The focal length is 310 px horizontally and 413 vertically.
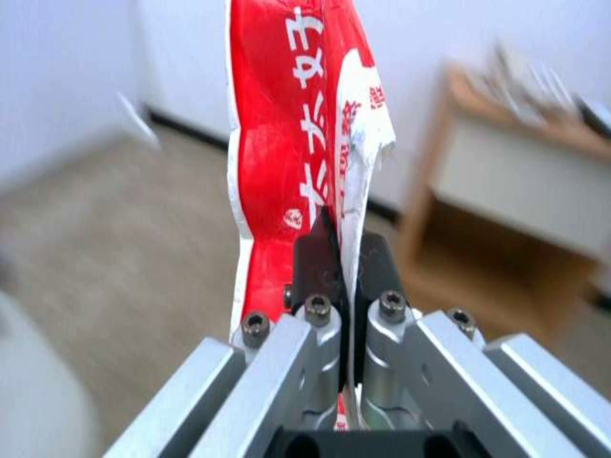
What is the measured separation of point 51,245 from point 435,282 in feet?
3.443

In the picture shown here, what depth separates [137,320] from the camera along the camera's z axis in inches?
28.22

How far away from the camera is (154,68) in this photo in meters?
1.215

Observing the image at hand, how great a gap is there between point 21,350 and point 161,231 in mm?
382

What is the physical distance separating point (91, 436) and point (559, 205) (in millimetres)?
930

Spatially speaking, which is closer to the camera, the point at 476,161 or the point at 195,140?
the point at 476,161

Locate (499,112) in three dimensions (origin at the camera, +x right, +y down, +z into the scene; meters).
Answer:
(0.385, -0.176, 0.608)

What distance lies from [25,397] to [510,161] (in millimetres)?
978

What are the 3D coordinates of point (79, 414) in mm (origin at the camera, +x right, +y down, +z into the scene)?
(-416, 253, 570)

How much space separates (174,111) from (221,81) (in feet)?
0.890

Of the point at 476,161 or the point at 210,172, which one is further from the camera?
the point at 210,172

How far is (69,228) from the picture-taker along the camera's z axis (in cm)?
88.6

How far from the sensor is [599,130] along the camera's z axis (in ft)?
2.068

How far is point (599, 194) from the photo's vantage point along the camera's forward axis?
56.9cm

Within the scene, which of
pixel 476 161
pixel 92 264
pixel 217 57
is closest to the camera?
pixel 476 161

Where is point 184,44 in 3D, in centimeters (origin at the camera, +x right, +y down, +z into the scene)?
(-44.2, -51.2, 112.7)

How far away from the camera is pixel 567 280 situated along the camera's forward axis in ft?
2.384

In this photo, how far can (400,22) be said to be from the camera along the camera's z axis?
2.835ft

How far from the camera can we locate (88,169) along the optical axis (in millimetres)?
1070

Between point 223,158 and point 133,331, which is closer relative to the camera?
point 133,331

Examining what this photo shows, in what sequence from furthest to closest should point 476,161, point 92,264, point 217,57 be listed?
1. point 217,57
2. point 92,264
3. point 476,161

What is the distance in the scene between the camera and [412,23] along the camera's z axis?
854 millimetres

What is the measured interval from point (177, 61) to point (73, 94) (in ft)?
1.159
